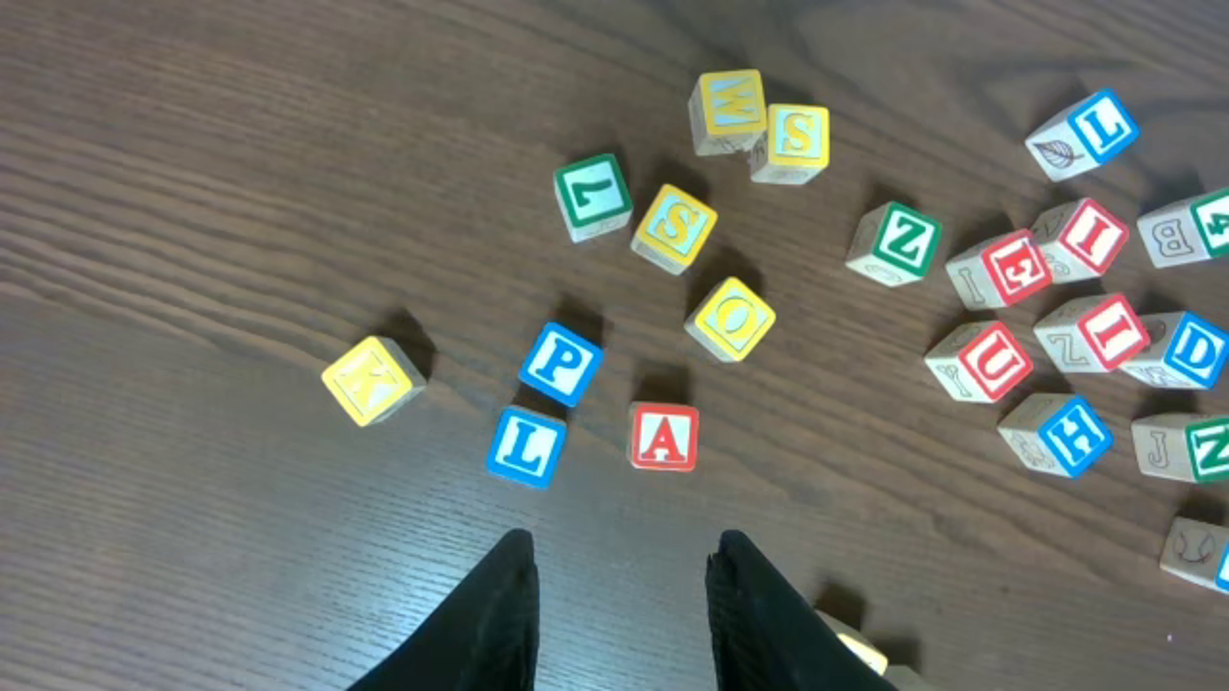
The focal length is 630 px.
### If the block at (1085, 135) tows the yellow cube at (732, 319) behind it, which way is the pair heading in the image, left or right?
right

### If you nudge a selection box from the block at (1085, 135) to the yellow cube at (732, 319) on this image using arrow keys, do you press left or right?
left

